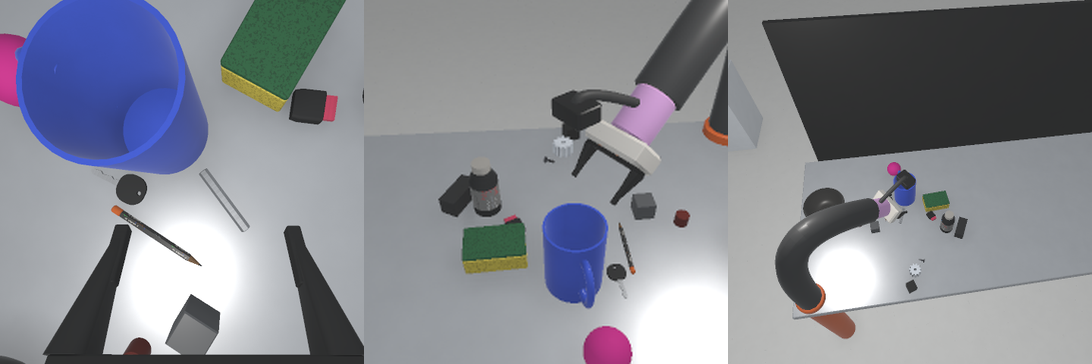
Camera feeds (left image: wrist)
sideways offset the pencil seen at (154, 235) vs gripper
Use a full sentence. Centering the tool tip on the pencil seen at (154, 235) calls for a sideways translation of 5.0 cm left.
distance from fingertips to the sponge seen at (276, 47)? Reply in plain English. Straight-line range from the fingertips to the sponge seen at (276, 47): 14.5 cm.
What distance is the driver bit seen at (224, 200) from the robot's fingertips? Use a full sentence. The gap between the jaw tips and the driver bit seen at (224, 200) is about 8.9 cm.
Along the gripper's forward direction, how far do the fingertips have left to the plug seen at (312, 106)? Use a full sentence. To be level with the plug seen at (312, 106), the gripper must still advance 11.6 cm.
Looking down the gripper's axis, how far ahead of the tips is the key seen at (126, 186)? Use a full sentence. Moving straight along its axis, the tool tip reaches the level of the key seen at (126, 186) after 8.0 cm.
